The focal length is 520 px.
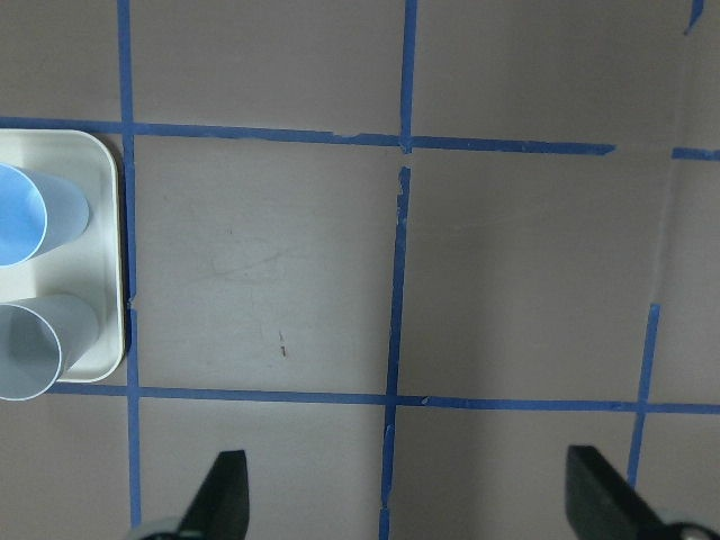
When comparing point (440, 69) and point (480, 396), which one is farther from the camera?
point (480, 396)

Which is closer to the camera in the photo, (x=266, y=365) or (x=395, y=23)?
(x=395, y=23)

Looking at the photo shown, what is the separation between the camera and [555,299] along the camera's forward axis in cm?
48.1

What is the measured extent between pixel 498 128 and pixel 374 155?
0.111 m

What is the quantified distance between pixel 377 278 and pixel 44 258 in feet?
0.976

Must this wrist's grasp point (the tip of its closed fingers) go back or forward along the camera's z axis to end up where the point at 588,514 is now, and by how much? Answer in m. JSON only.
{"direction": "back", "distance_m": 0.030}

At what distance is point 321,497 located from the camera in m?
0.508

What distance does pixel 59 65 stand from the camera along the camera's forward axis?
43.9 cm

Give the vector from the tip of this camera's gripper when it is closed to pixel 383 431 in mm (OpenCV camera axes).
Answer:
(7, 95, 338)

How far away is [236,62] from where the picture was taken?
44.1 cm

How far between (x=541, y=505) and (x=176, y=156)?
478 millimetres

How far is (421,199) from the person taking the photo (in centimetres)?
46.4

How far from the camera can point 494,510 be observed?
0.515 m

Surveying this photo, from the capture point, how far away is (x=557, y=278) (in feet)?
1.569

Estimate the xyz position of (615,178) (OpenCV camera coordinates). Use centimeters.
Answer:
(22.5, -8.4, 46.5)

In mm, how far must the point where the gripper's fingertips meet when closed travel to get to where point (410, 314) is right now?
322

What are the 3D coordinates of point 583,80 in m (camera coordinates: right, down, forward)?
(0.190, -0.166, 0.450)

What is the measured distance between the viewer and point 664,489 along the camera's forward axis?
51.5 cm

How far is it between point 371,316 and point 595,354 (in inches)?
8.44

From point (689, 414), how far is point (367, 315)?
12.88 inches

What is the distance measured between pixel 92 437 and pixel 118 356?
90 mm

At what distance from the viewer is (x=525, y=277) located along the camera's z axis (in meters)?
0.477

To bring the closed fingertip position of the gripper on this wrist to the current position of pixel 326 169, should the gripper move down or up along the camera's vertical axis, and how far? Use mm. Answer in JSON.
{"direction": "up", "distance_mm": 148}

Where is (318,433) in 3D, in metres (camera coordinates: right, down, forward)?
(-0.042, 0.154, 0.497)
